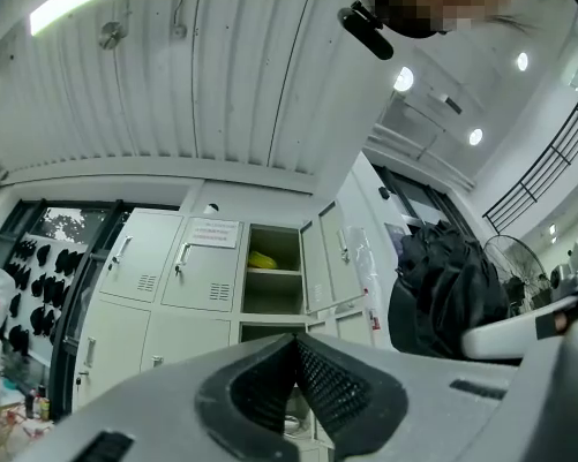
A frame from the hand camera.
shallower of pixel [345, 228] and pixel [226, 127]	pixel [345, 228]
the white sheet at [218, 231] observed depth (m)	0.8
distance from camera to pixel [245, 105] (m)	1.3
